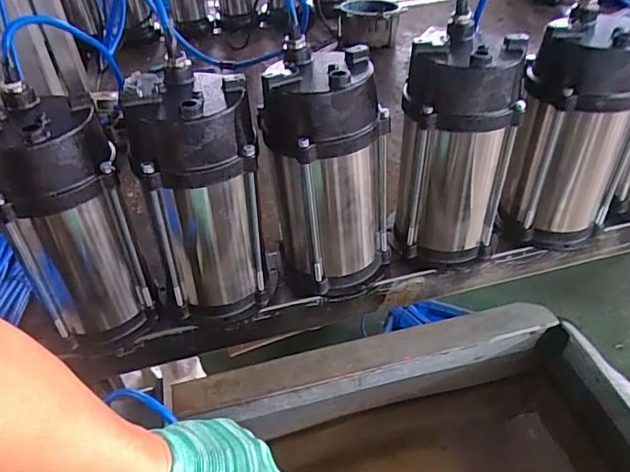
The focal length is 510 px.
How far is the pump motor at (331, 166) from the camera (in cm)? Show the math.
Opposite edges: (301, 37), (345, 289)
True size ~ 28.3 cm
Size in the image = sqrt((345 - 301)**2 + (289 - 37)**2) = 256 px
Depth = focal length * true size / size in the image = 510 * 28.3 / 256 = 56.4 cm
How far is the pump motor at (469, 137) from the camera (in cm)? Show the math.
Opposite edges: (469, 12), (455, 262)
True size ~ 29.1 cm
Size in the image = sqrt((469 - 455)**2 + (262 - 12)**2) = 250 px
Depth = focal length * true size / size in the image = 510 * 29.1 / 250 = 59.4 cm
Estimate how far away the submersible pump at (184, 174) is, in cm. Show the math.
Opposite edges: (181, 59), (215, 320)
True size ~ 27.9 cm
Size in the image = sqrt((215 - 181)**2 + (320 - 59)**2) = 263 px
Depth = focal length * true size / size in the image = 510 * 27.9 / 263 = 54.1 cm
